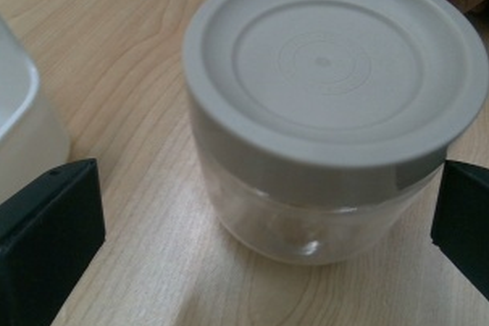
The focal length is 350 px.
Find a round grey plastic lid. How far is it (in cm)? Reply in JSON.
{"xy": [336, 57], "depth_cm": 10.1}
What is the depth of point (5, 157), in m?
0.129
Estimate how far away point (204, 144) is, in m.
0.097
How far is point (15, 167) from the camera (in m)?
0.136
